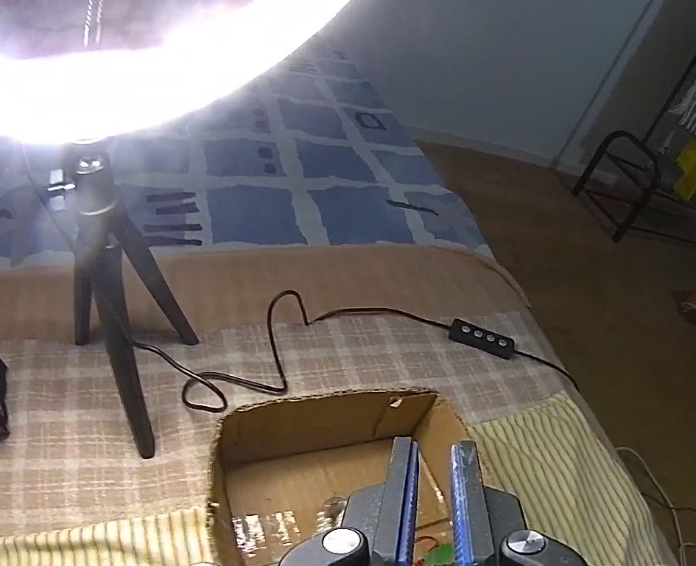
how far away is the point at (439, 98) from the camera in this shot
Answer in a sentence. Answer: In camera coordinates, the point at (439, 98) has a depth of 160.7 cm.
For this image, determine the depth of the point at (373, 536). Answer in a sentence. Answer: In this image, the depth of the point at (373, 536) is roughly 7.4 cm.
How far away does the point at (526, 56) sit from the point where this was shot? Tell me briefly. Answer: The point at (526, 56) is at a depth of 153.0 cm.
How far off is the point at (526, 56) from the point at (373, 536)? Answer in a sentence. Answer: The Euclidean distance from the point at (373, 536) to the point at (526, 56) measures 186.0 cm.
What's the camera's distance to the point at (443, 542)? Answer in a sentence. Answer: From the viewpoint of this photo, the point at (443, 542) is 28.1 cm away.
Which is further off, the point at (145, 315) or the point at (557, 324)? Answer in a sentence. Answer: Measured from the camera, the farther of the point at (145, 315) and the point at (557, 324) is the point at (557, 324).
